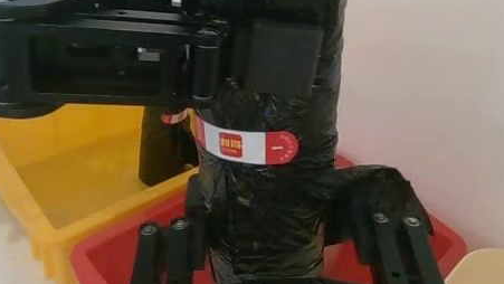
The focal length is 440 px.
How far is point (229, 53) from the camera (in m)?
0.122
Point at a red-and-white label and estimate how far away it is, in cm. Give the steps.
Pixel: (247, 148)
Endpoints: (195, 135), (296, 152)
Apparent span = √((296 − 195)² + (152 − 135)²) = 102 px
Actual span ≈ 3.4 cm
Depth = focal length × actual span / apparent span = 440 × 3.4 / 102 = 14.7 cm
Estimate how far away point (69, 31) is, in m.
0.090
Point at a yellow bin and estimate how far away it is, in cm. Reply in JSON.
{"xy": [63, 168], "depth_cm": 43.5}
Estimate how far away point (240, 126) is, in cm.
13.4
